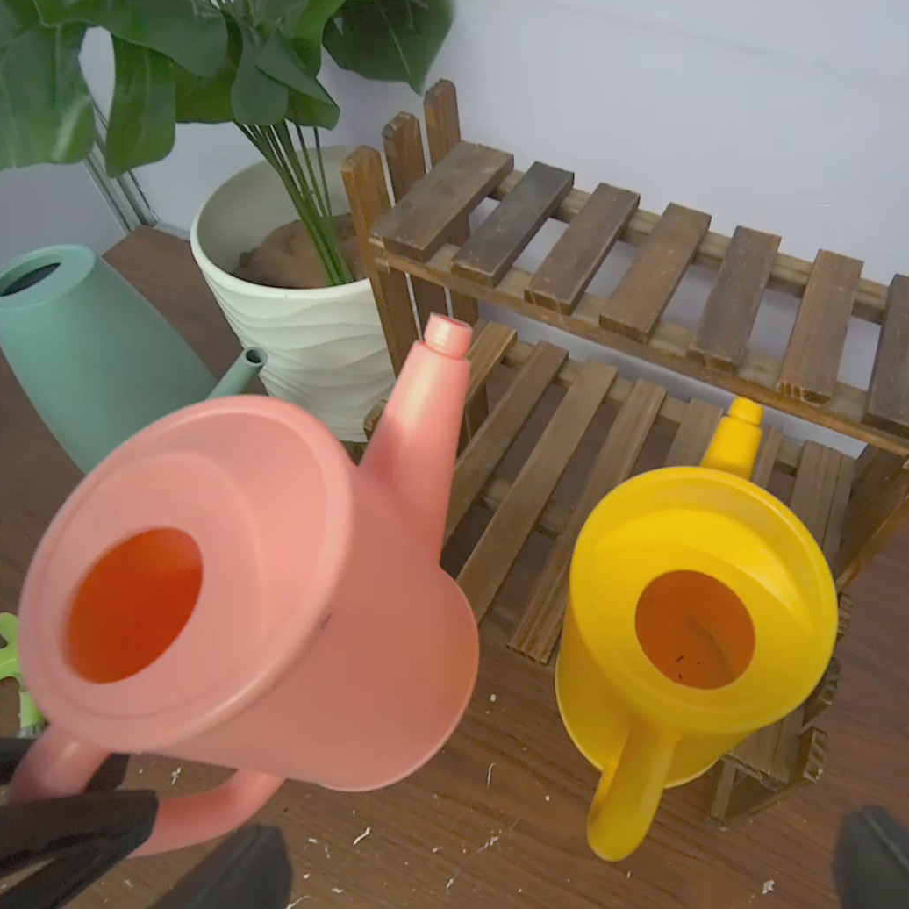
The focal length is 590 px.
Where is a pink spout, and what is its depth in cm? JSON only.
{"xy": [411, 449], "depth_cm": 20.3}
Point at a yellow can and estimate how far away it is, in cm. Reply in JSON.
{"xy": [692, 588], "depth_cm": 21.9}
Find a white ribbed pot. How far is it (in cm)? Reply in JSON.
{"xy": [318, 336], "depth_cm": 47.1}
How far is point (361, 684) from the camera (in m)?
0.173
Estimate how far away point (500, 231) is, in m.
0.313
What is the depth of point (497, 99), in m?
0.487
